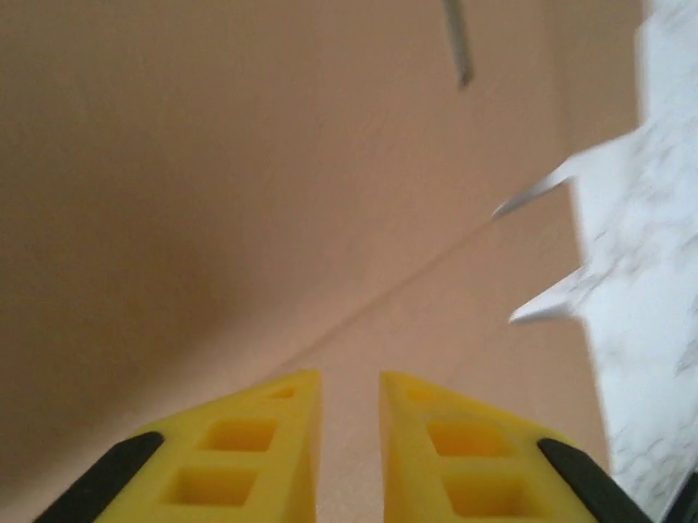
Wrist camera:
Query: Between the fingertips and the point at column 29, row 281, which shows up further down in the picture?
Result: The fingertips.
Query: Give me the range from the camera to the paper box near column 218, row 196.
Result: 11.1 cm.
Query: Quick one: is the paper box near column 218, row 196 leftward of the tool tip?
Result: Yes
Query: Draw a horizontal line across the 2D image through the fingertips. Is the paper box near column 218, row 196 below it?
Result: No.
